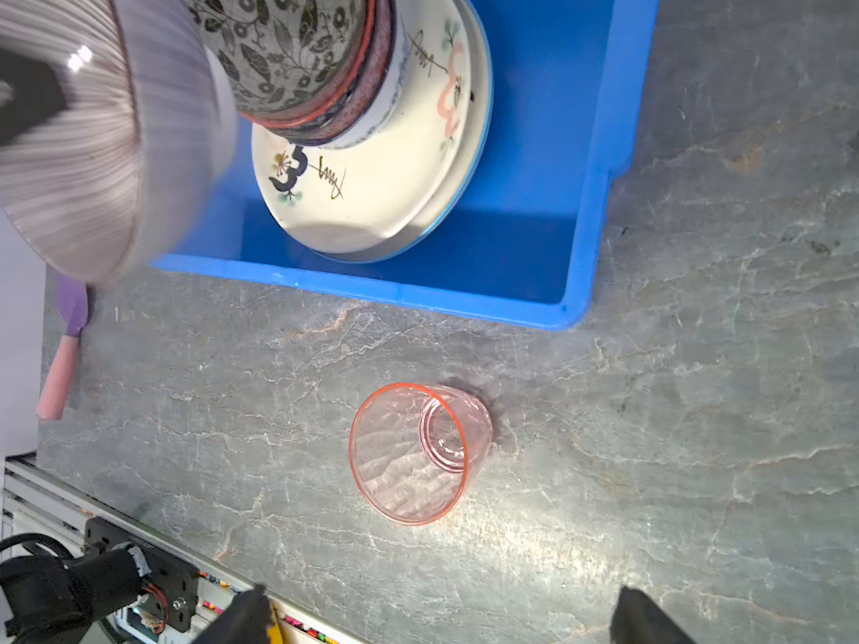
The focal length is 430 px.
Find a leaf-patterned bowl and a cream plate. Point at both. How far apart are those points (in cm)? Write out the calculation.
Leaf-patterned bowl: at (287, 46), depth ≈ 21.9 cm
Cream plate: at (342, 198), depth ≈ 34.5 cm
Offset in the image plane ≈ 2.6 cm
Depth offset = 34.5 - 21.9 = 12.6 cm
Total distance = √(offset in the image plane² + depth offset²) = √(2.6² + 12.6²) = 12.9 cm
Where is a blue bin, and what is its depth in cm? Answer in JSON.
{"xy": [504, 264], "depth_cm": 32.7}
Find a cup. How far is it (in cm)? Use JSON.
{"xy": [423, 429], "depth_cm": 36.0}
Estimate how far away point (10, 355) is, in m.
0.617
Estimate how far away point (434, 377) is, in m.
0.359
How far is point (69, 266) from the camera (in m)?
0.174
